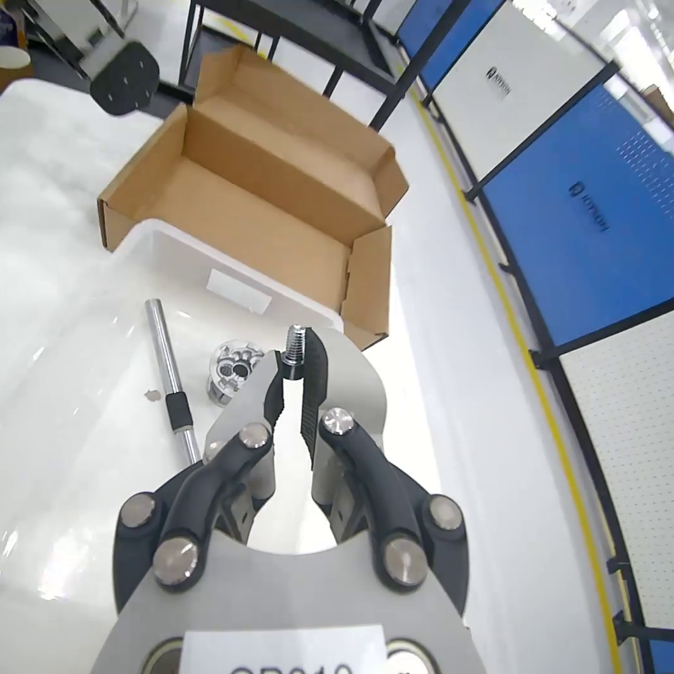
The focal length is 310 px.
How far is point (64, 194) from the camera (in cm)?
32.0
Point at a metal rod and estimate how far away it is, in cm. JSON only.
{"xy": [163, 358], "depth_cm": 28.7}
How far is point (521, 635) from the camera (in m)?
0.924
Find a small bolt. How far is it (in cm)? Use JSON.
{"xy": [293, 348], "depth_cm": 11.8}
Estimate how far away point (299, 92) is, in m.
0.525
